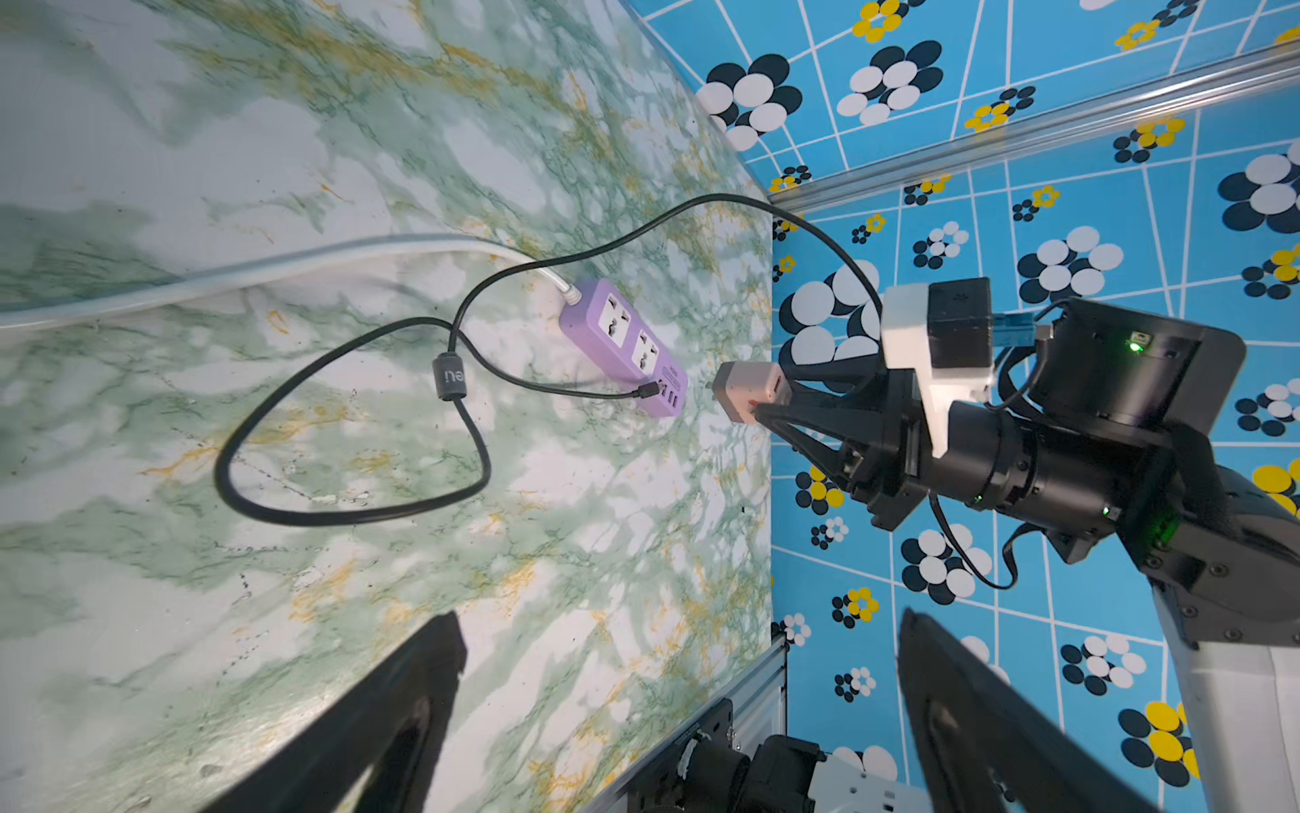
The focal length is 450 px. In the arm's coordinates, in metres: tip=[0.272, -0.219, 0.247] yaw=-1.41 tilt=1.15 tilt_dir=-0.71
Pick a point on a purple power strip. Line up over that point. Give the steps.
Purple power strip: pixel (602, 326)
Going straight down, the gripper lands at: (245, 546)
Gap right in the image ≈ 0.199 m
Gap up in the image ≈ 0.140 m
Image right, in the arm's axes = (cos(yaw), sin(yaw)) = (cos(-1.41), sin(-1.41)) = (0.160, -0.987)
Image up, in the arm's axes = (-sin(yaw), cos(yaw)) = (0.987, 0.160)
Move = gap right × image right + gap up × image up = 0.199 × (0.160, -0.987) + 0.140 × (0.987, 0.160) = (0.170, -0.174) m
Target = tip + move = (0.272, -0.219) + (0.170, -0.174) = (0.442, -0.393) m
Distance to move = √(0.170² + (-0.174)²) = 0.243 m
Already lined up (within 0.02 m)? 0.243 ≥ 0.02, so no
